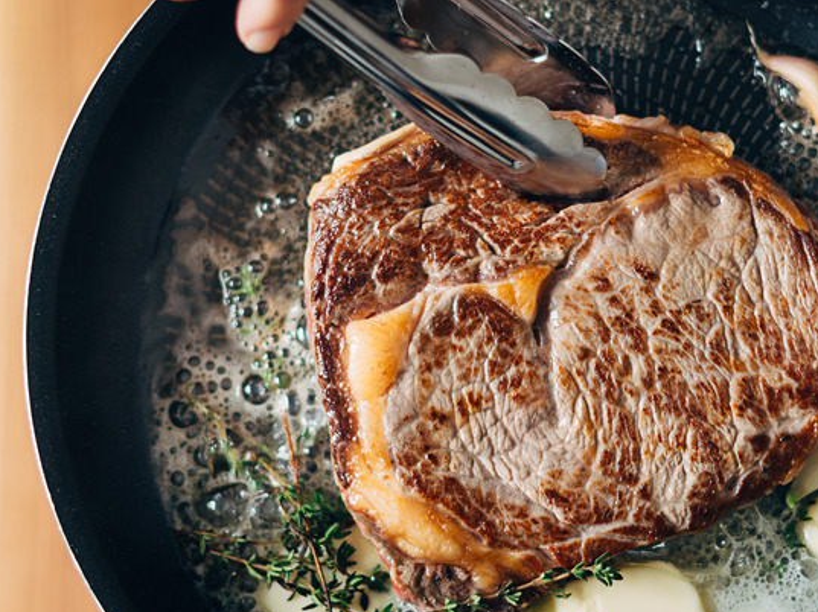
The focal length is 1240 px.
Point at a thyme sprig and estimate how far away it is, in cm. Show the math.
Position in the image: (332, 557)
Edge pixels: (189, 530), (607, 585)
Size in pixels = √((607 − 189)² + (585 − 530)²) = 422 px
Actual size ≈ 12.2 cm
Distance from the camera = focal length × actual size ÷ size in pixels = 1240 × 12.2 ÷ 422 = 35.8 cm
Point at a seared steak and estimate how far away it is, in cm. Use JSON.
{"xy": [567, 353], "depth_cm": 33.4}
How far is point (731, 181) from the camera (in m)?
0.344
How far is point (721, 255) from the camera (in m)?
0.342
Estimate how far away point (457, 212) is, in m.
0.342
